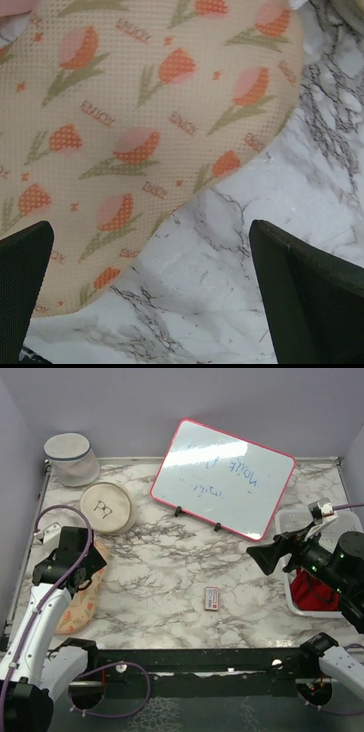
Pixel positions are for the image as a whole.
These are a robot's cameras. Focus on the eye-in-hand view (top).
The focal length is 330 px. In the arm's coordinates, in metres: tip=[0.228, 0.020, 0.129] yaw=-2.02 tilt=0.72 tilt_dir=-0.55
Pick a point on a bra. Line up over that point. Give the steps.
Bra: at (138, 144)
Going straight down, the gripper lands at: (145, 198)
Gap right in the picture ≈ -0.004 m
Gap up in the picture ≈ 0.035 m
Picture right, in the arm's axes = (cos(yaw), sin(yaw)) = (cos(-2.02), sin(-2.02)) = (-0.434, -0.901)
Picture up, in the arm's axes = (-sin(yaw), cos(yaw)) = (0.901, -0.434)
Move = gap right × picture right + gap up × picture up = -0.004 × (-0.434, -0.901) + 0.035 × (0.901, -0.434) = (0.033, -0.012) m
Target = tip + move = (0.228, 0.020) + (0.033, -0.012) = (0.261, 0.008) m
Distance to move = √(0.033² + (-0.012)²) = 0.035 m
Lined up to begin with (within 0.02 m)? 0.035 ≥ 0.02, so no
